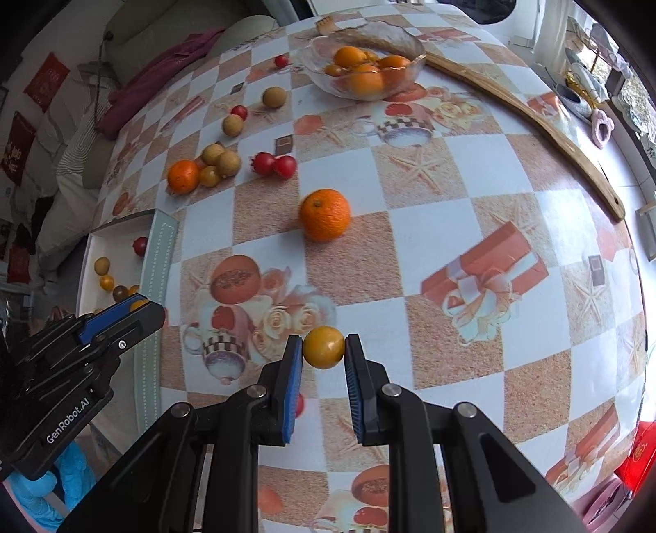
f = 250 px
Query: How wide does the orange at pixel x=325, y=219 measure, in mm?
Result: 35 mm
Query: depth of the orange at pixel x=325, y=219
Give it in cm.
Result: 16 cm
